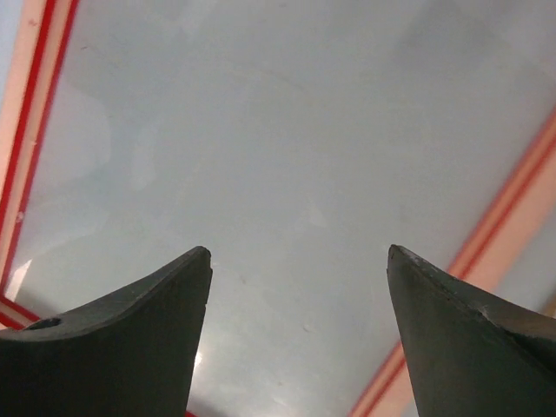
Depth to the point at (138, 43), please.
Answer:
25.1 centimeters
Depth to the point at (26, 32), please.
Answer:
25.2 centimeters
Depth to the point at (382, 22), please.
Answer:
20.6 centimeters
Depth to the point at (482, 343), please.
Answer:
7.0 centimeters
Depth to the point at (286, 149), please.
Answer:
23.7 centimeters
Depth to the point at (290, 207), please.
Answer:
24.4 centimeters
